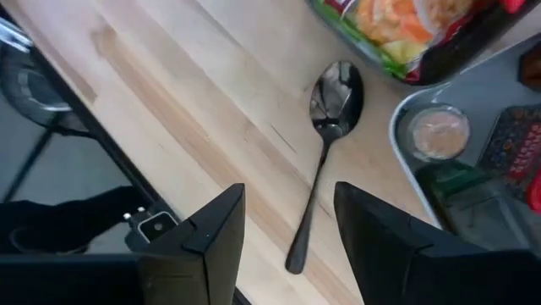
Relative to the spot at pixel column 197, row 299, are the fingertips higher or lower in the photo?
Higher
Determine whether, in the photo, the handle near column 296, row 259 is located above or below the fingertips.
Below
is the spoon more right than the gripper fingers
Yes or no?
Yes
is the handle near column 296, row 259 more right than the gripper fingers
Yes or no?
Yes
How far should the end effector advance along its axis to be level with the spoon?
5 inches
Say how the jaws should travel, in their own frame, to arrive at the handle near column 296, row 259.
Right: 1 inch, down: 6 inches, forward: 5 inches
